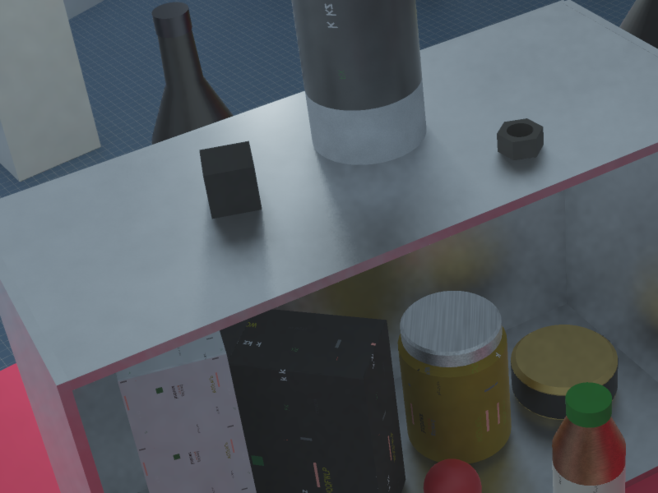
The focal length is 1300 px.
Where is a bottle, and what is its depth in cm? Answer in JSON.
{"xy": [588, 444], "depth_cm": 85.5}
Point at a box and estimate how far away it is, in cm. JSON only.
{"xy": [318, 403], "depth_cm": 88.3}
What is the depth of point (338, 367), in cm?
86.9
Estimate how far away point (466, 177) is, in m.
0.801
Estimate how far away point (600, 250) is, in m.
1.060
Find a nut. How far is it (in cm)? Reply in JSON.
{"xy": [520, 139], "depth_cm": 80.3}
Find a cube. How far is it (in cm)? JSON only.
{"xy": [230, 179], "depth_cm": 78.2}
